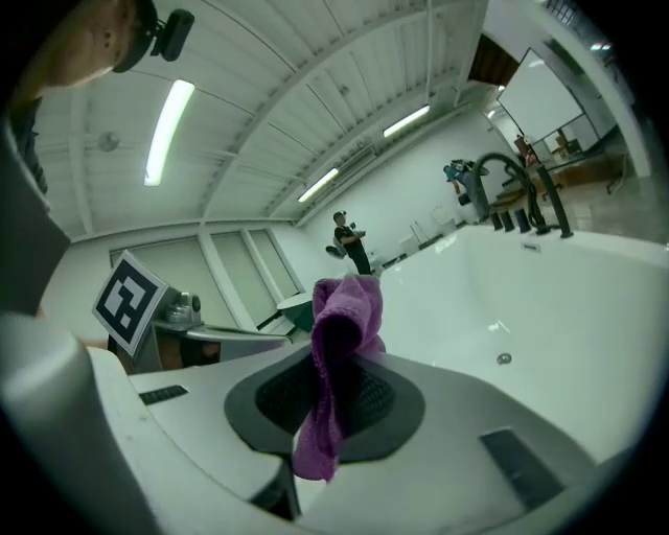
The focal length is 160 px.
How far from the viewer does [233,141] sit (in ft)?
5.265

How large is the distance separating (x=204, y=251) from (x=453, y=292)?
3528 mm

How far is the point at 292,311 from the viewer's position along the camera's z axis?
2.499 meters

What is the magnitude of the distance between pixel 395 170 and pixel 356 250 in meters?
2.663

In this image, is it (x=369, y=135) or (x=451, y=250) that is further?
(x=369, y=135)

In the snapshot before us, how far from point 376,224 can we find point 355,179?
1.318 meters

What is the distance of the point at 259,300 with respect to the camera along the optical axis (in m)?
3.105

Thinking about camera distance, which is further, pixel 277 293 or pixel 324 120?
pixel 277 293

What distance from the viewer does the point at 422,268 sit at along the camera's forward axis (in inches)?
40.88

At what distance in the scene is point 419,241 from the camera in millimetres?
3736

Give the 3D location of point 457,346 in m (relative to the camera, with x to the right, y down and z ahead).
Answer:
(0.648, 0.406, 0.632)

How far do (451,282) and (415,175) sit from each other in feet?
12.270

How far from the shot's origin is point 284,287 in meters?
3.801

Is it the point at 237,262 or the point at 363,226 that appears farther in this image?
the point at 363,226

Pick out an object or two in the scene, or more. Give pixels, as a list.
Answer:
- cloth [325, 412]

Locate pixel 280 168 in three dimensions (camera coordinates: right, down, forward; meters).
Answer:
(-0.932, -1.864, 2.679)

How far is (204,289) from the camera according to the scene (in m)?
2.312

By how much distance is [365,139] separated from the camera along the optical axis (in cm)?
288.9
